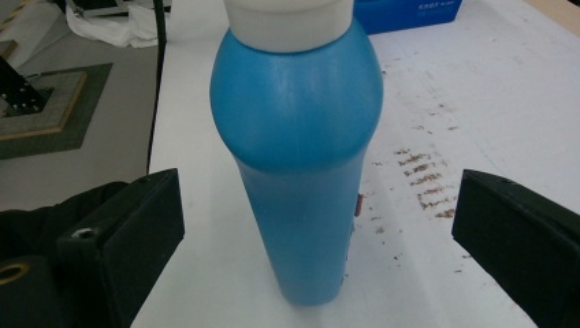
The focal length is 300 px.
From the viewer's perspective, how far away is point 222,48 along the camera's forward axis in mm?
81

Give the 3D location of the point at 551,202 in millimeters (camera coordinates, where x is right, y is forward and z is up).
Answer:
(64, 72, -10)

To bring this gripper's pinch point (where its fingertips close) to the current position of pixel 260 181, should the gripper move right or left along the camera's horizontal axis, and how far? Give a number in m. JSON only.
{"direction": "left", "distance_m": 0.017}

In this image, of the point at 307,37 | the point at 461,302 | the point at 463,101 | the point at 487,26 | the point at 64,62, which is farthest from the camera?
the point at 64,62

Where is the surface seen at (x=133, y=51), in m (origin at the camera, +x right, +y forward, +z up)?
(-0.869, 1.646, 0.627)

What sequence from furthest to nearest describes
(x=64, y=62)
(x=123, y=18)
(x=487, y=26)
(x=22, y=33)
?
(x=22, y=33)
(x=123, y=18)
(x=64, y=62)
(x=487, y=26)

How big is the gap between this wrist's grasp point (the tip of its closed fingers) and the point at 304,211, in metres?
0.02

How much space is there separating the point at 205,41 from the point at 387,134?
27.8cm

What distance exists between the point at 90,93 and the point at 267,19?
1706 millimetres

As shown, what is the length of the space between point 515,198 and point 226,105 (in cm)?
7.7

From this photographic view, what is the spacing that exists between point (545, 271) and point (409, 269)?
151 millimetres

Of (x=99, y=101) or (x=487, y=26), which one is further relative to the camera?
(x=99, y=101)

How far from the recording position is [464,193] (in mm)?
91

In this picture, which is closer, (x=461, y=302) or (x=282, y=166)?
(x=282, y=166)

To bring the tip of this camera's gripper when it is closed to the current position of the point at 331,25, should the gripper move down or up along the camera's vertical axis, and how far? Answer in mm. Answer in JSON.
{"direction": "up", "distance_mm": 39}

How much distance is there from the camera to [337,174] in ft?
0.28

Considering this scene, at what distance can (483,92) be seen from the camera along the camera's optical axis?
308 mm

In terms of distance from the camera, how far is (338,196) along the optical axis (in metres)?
0.10

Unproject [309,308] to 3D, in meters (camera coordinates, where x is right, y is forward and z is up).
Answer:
(0.013, 0.194, -0.095)

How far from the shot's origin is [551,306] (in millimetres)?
63

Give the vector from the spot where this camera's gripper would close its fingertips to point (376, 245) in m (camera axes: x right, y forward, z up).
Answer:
(0.055, 0.105, -0.053)

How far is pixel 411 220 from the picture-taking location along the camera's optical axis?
22.6cm

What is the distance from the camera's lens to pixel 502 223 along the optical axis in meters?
0.08

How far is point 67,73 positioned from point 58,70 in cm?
14.0

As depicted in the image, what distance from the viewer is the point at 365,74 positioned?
0.08 meters

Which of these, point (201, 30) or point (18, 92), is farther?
point (18, 92)

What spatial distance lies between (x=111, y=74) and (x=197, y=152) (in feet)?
5.13
